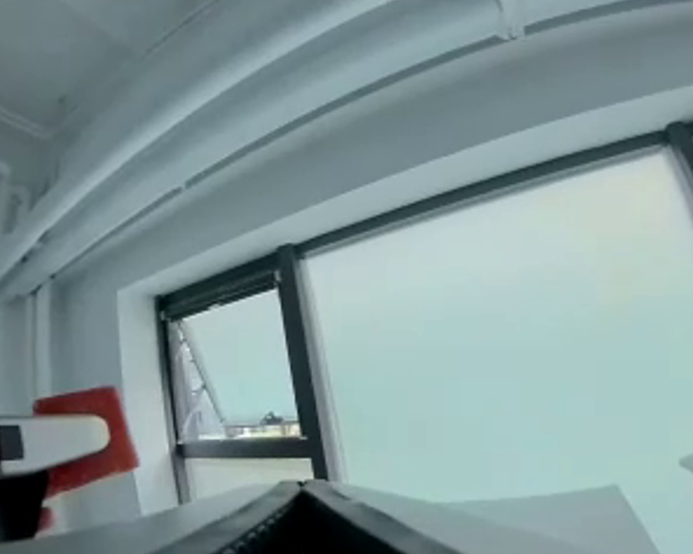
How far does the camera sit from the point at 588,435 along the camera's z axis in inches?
41.90

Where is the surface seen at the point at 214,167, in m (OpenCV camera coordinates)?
(-0.503, -0.434, 1.285)

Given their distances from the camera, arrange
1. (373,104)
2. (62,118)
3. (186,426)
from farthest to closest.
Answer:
1. (62,118)
2. (186,426)
3. (373,104)

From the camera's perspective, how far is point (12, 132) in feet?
5.930

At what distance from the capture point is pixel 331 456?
134.8 centimetres

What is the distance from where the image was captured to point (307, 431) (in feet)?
4.520

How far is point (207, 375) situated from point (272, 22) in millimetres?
1805

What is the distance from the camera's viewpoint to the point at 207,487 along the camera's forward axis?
1621 millimetres

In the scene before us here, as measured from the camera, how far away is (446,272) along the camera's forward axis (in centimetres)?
135.8

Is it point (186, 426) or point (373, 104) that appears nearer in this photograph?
point (373, 104)

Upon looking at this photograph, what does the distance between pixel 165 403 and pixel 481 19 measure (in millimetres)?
2113

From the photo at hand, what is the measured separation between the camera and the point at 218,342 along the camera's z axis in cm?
186.6

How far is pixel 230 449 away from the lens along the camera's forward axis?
1.526 meters

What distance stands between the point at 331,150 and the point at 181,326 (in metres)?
1.343

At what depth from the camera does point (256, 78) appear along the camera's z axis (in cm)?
96.2

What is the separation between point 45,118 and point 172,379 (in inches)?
82.44

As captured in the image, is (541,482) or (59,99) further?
(59,99)

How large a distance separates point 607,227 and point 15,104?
3.328 meters

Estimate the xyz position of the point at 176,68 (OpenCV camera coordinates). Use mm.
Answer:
(-822, -1071, 1529)

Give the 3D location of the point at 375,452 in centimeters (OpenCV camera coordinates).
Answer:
(13.2, 71.0, 134.5)

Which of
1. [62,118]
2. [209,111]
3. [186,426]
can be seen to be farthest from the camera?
[62,118]

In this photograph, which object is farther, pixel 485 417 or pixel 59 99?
pixel 59 99

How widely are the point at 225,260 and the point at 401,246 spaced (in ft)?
2.594
